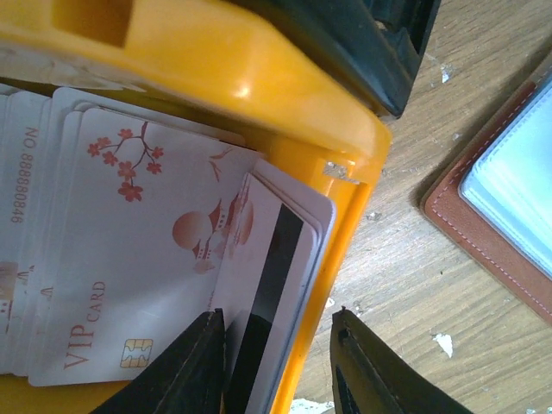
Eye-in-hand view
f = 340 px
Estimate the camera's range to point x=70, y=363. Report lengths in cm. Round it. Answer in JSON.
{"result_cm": 10}
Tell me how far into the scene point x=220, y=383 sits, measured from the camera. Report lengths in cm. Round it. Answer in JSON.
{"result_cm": 9}
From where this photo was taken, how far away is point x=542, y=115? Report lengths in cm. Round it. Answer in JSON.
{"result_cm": 11}
